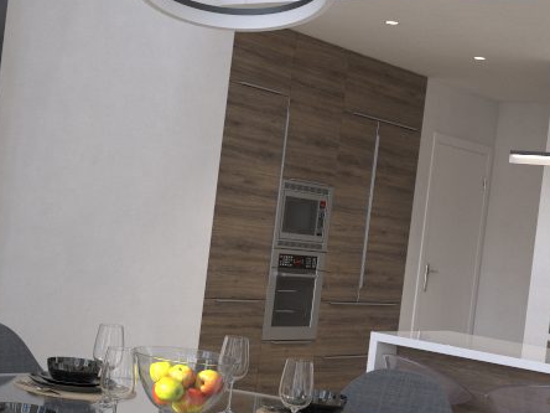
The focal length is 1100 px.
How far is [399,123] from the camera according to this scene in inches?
308

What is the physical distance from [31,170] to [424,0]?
2105mm

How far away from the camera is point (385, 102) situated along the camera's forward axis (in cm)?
766

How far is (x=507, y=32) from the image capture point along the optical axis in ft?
20.2

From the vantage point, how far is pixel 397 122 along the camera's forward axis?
7.80 meters

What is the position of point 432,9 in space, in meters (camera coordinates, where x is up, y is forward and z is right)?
(1.01, 5.72, 0.80)

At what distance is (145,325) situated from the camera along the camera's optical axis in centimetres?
588

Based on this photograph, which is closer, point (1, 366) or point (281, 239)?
point (1, 366)

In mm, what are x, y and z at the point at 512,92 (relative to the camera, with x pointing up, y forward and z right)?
(851, 8423, 1765)

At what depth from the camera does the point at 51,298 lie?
531cm

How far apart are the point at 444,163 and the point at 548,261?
174 centimetres

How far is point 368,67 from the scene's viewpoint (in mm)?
7444

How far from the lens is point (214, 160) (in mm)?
6235

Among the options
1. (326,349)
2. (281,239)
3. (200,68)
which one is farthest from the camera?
(326,349)

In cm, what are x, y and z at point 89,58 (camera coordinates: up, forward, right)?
(73, 539, -92)

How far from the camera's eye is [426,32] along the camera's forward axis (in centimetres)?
638

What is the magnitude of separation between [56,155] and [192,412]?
278 centimetres

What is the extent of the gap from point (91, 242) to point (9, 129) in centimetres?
78

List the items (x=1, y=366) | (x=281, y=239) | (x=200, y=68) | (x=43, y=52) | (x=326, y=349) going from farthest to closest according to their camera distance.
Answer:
(x=326, y=349)
(x=281, y=239)
(x=200, y=68)
(x=43, y=52)
(x=1, y=366)

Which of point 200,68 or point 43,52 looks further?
point 200,68

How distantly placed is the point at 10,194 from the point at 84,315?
2.66 ft

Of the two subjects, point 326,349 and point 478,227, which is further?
point 478,227

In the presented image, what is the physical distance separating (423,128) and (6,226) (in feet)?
12.7
